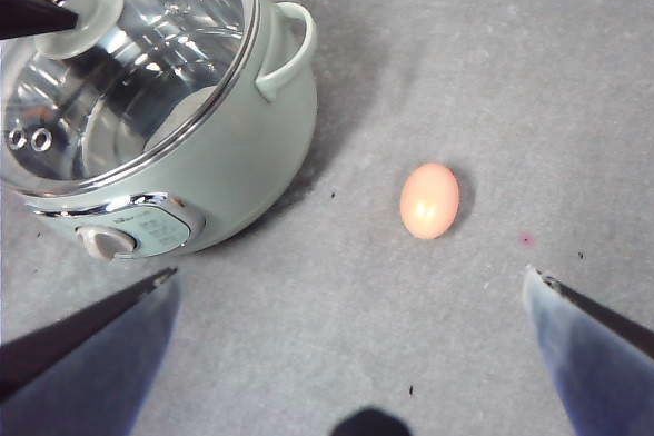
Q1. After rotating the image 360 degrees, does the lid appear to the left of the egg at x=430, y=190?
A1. Yes.

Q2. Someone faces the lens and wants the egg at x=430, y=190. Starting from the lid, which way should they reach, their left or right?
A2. Left.

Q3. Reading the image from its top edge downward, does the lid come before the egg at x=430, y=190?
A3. Yes.

